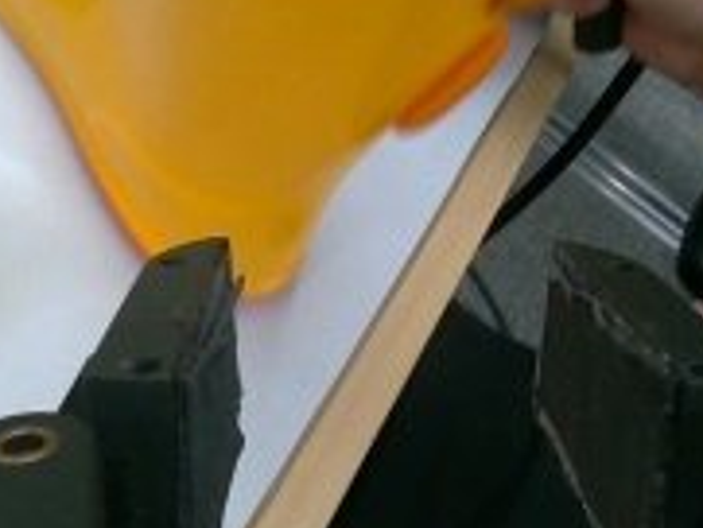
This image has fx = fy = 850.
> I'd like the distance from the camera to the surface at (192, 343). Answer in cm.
around 8.5 cm
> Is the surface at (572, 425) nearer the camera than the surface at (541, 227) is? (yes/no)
yes
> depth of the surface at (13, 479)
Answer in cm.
around 6.8 cm
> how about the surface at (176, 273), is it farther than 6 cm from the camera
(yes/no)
yes
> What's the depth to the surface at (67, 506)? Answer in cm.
around 6.5 cm
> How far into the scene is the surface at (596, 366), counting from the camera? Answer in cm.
around 9.3 cm
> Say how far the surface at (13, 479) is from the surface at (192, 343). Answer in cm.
around 2.3 cm
